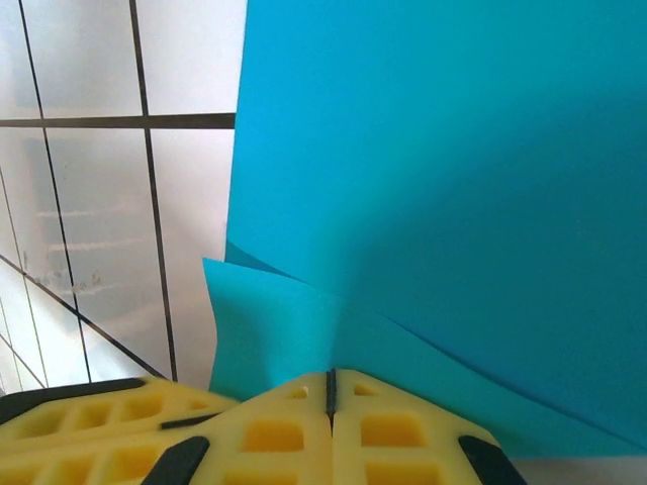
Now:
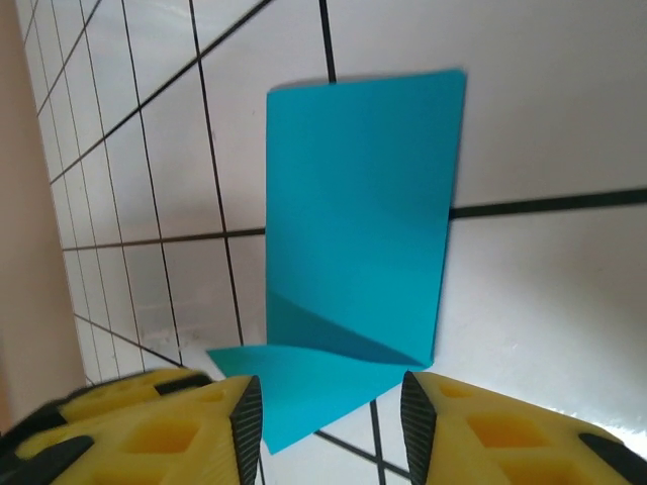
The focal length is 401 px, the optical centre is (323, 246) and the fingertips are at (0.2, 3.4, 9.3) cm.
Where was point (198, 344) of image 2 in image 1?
[99, 289]
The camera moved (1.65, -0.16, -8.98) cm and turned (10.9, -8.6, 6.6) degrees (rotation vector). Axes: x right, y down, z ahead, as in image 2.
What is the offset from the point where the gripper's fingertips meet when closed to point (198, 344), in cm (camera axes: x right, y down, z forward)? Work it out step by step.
Match in image 1: (99, 289)
Lens distortion: small
With the camera's turn undone = (99, 289) rotated by (-10.9, 8.6, -6.6) degrees = (175, 385)
Shift in y = 385 - 344 = 41 px
Pixels from centre = 385 - 246 = 139 px
Depth = (focal length · move down - pixels from centre · move ahead) / shift = (401 · (-0.16) - 139 · (-8.98)) / 41 = (-64.16 - (-1248.22)) / 41 = 1184.06 / 41 = 28.9 cm
Right of the camera = (x - centre x) · depth / focal length = (198 - 323) · 28.9 / 401 = -9.0 cm
Down from the camera = (y - centre y) · depth / focal length = (344 - 246) · 28.9 / 401 = 7.1 cm
From the fingertips = (right, down, depth) - fingertips = (-9.0, 7.1, 28.9) - (0.2, 3.4, 9.3) = (-9.2, 3.7, 19.6) cm
Between the fingers? no
